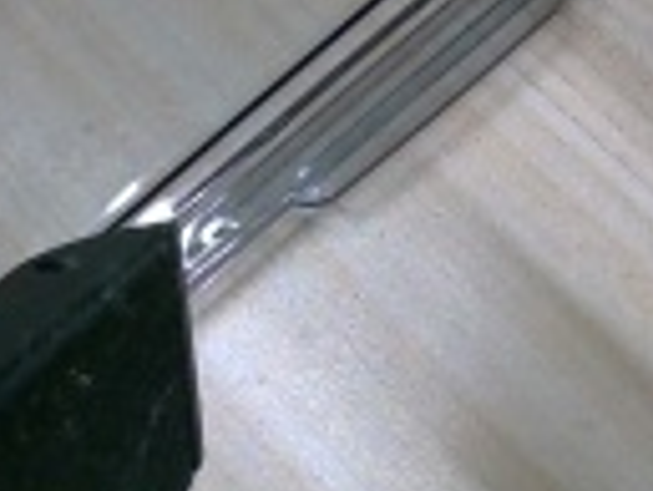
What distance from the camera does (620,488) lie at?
0.121 metres

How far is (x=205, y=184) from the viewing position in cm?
14.7

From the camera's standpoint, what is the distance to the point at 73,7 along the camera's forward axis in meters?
0.159

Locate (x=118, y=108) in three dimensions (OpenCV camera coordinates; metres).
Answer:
(-0.026, -0.018, 0.154)

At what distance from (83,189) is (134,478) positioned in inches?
2.99

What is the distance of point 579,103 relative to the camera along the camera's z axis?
0.423ft

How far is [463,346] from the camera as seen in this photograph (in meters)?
0.131

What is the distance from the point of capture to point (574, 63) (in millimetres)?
130

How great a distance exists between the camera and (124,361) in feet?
0.265

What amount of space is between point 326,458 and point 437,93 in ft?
0.151

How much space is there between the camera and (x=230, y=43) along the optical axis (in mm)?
149

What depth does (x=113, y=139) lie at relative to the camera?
154 mm

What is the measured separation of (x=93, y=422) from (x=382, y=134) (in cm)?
6.9

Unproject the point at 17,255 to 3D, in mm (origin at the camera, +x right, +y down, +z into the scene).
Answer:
(-38, 1, 157)

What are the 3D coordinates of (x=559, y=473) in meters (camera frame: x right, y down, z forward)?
(0.027, 0.026, 0.124)
